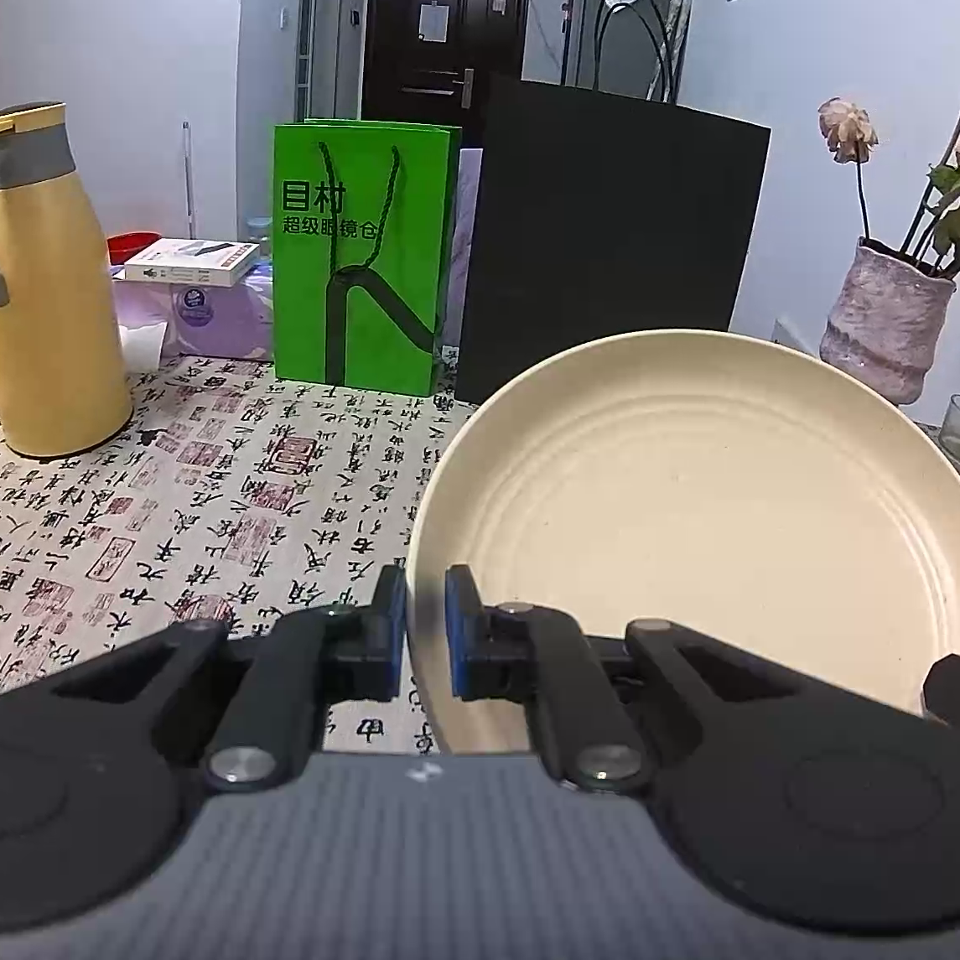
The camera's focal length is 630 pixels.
Question: Can you estimate how wide the green bag at [364, 193] actually is? [cm] No need to be exact.
Answer: 18cm

Question: quick check: the green bag at [364, 193] or the cream plate closer to cam?
Answer: the cream plate

Question: What's the straight distance from the cream plate at [723, 485] over to the yellow jug at [38, 269]? [cm] No need to be exact.
Answer: 52cm

Question: How far away does the vase sit from the point where this was shot? [cm] No need to be exact.
Answer: 53cm

Question: I'm wondering how far the green bag at [364, 193] is from the vase at [885, 322]. [cm] No need to be exact.
Answer: 56cm

